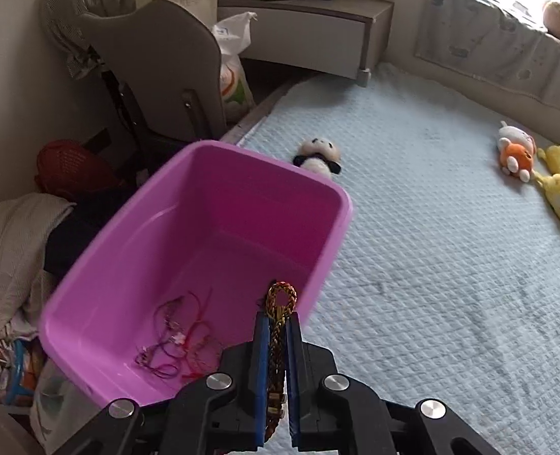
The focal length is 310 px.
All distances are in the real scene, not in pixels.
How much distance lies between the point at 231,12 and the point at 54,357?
956 mm

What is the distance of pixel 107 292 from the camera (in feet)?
1.17

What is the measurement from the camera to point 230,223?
53.9cm

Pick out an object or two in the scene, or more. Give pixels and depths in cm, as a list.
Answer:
- purple bin [195, 259]: 52.7 cm
- bed [455, 284]: 50.7 cm
- orange-and-white plush [516, 152]: 66.5 cm
- panda plush [320, 155]: 64.4 cm

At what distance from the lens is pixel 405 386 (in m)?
0.40

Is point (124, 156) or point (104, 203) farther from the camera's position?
point (124, 156)

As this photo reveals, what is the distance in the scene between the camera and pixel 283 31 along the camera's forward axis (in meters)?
0.78

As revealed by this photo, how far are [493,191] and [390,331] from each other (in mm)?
498

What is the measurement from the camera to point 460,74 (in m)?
0.95

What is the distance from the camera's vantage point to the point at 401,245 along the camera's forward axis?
21.98 inches

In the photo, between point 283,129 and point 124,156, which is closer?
point 283,129

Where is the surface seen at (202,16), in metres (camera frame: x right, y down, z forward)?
(-0.224, -0.624, 0.745)

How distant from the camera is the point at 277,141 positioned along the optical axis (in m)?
0.71

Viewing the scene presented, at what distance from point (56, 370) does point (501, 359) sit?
0.77 meters

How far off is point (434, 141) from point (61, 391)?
101.7 cm

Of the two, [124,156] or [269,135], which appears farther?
[124,156]

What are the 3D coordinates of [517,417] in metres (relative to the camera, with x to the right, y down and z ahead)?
(0.413, 0.320, 0.343)

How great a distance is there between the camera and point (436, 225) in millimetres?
588
